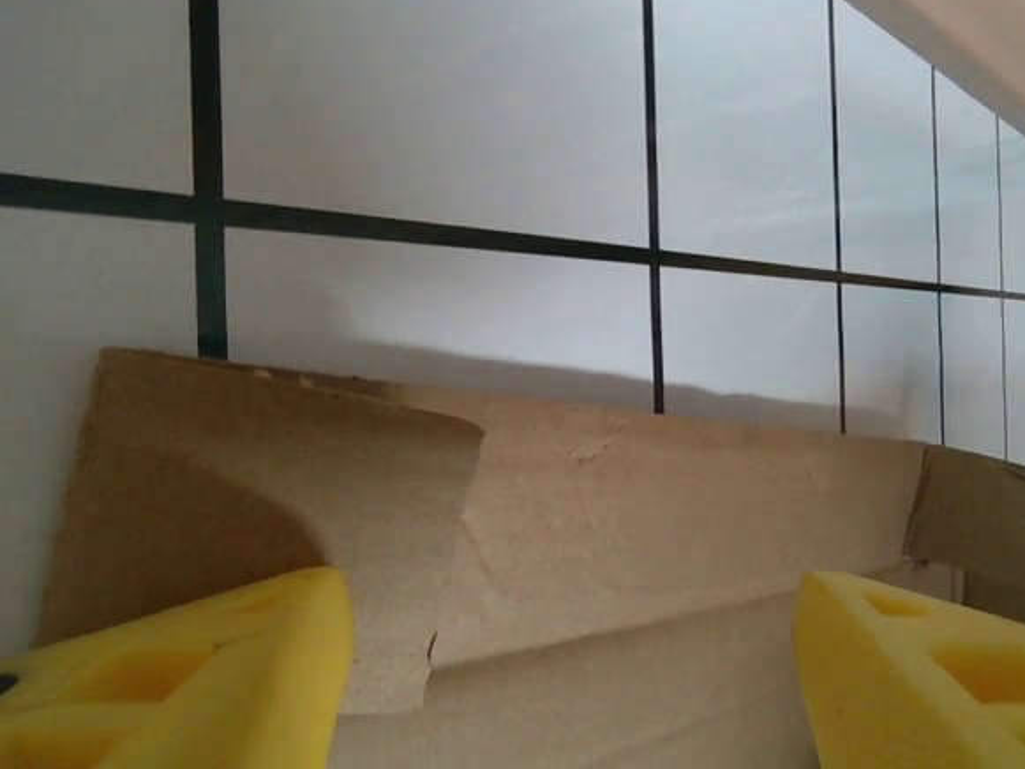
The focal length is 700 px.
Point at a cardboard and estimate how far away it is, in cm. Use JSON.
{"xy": [217, 478], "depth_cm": 9.0}
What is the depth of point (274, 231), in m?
0.104
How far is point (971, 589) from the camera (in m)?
0.287
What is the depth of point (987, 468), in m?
0.260
